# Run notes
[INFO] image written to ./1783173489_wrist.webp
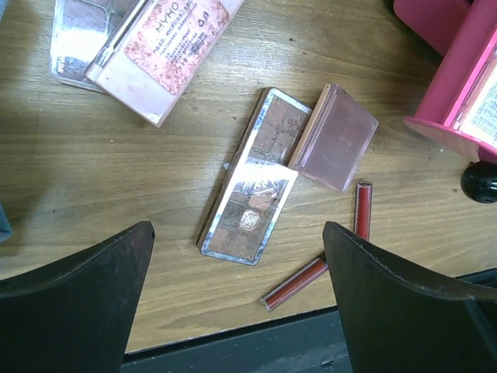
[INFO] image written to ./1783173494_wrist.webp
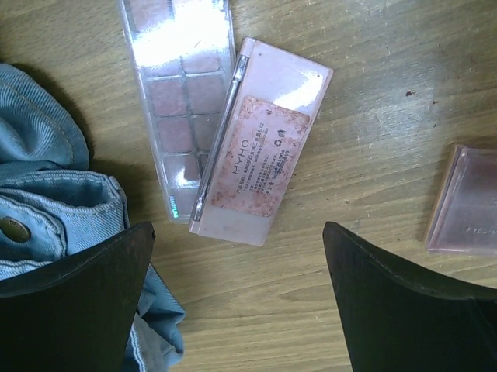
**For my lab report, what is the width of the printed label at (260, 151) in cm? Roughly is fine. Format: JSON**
{"answer_cm": 4}

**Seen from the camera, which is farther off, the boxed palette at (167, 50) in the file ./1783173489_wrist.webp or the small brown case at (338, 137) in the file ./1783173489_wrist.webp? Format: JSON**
{"answer": "small brown case"}

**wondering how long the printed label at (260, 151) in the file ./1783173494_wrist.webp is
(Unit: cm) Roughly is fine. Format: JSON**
{"answer_cm": 6}

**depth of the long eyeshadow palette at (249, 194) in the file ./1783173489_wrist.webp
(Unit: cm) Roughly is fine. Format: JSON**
{"answer_cm": 22}

